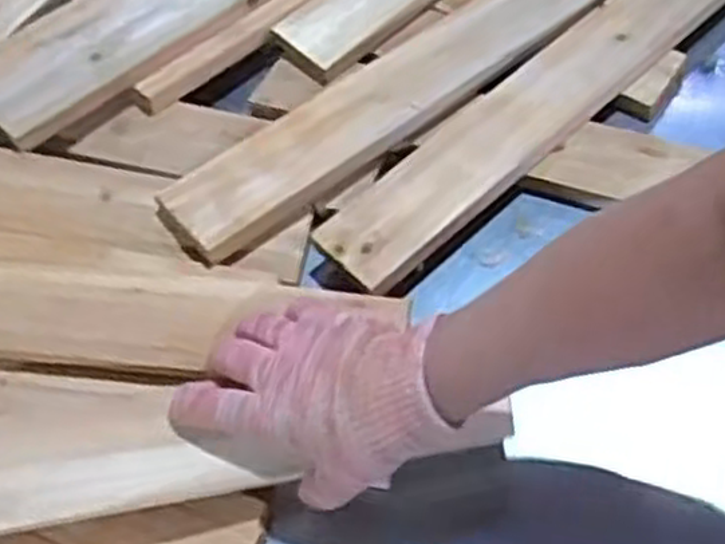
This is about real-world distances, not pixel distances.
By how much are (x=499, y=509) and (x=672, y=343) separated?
22.9cm

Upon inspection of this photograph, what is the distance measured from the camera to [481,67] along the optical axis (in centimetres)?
78.4

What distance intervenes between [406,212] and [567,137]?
161 millimetres

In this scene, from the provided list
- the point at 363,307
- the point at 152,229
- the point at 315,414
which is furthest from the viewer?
the point at 152,229

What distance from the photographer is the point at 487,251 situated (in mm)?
751

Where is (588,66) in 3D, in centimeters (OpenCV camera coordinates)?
(19.4, -17.7, 78.4)

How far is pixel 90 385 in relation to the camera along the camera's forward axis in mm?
680

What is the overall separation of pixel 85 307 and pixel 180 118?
198 millimetres

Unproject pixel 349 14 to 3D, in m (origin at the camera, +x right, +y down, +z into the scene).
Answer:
(-0.011, -0.237, 0.860)

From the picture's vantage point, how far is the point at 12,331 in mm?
681

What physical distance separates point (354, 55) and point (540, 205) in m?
0.222

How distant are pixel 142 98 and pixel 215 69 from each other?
0.222 ft

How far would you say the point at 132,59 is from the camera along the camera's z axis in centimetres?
81.7

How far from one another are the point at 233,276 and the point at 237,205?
0.071 m

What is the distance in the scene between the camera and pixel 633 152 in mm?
748

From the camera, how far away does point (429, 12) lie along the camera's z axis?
85.3 centimetres

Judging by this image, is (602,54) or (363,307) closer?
(363,307)

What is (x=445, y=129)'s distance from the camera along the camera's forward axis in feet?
2.475

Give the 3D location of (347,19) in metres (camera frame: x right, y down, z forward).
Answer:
(-0.012, -0.231, 0.857)

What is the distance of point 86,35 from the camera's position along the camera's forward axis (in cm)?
83.2

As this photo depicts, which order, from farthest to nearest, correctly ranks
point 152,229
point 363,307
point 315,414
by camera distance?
point 152,229
point 363,307
point 315,414

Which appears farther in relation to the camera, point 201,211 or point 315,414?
point 201,211

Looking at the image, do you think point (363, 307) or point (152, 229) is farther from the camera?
point (152, 229)
